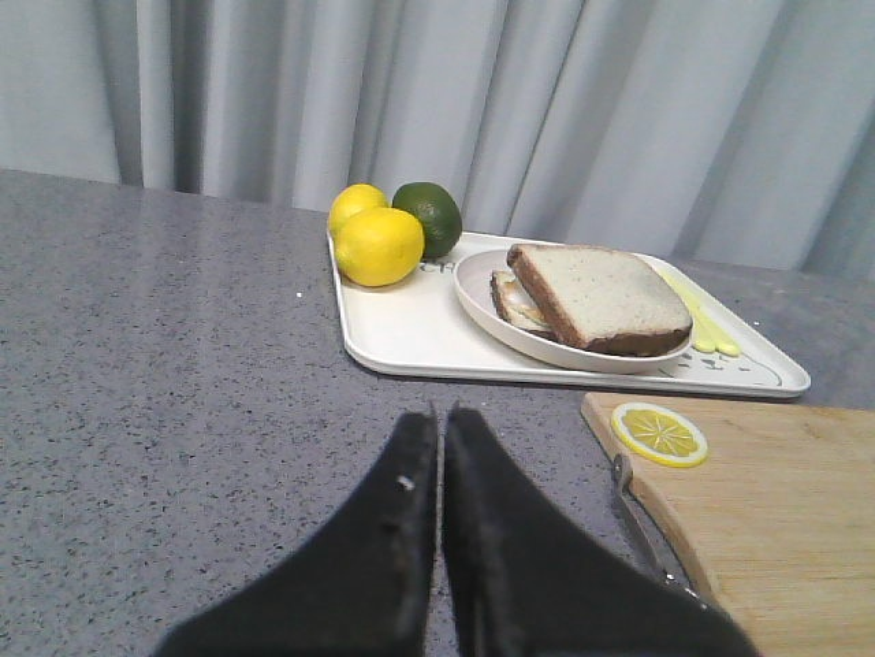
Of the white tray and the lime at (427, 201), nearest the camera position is the white tray.
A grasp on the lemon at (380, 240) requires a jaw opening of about 7 cm.
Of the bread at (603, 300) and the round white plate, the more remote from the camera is the round white plate.
